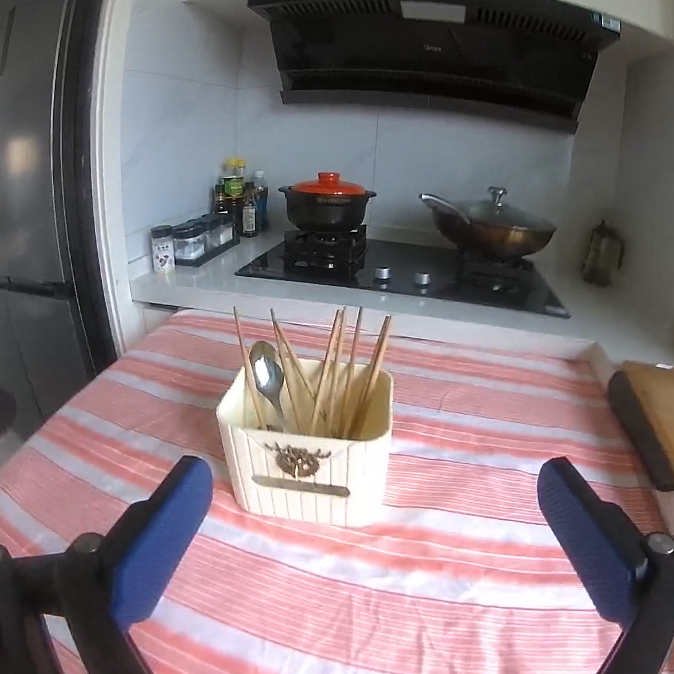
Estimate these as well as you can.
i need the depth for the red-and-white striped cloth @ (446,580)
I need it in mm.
approx. 325 millimetres

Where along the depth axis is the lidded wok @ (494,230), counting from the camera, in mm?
approx. 812 millimetres

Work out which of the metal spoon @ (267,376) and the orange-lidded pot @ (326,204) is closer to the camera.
the metal spoon

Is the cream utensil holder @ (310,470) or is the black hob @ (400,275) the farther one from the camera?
the black hob

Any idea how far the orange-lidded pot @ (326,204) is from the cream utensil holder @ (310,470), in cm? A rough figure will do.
approx. 72 centimetres

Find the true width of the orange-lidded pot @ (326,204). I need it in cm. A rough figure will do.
approx. 20 centimetres

